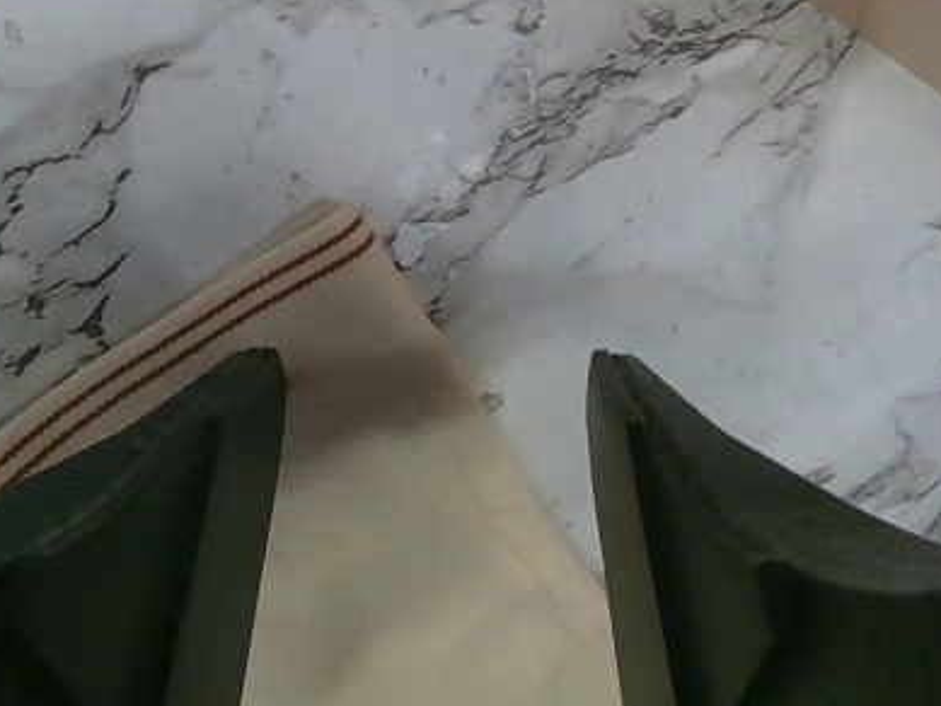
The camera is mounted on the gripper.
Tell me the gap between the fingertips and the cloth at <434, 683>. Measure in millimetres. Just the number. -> 85
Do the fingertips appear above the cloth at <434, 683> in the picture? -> yes
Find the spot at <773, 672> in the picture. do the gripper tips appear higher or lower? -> higher
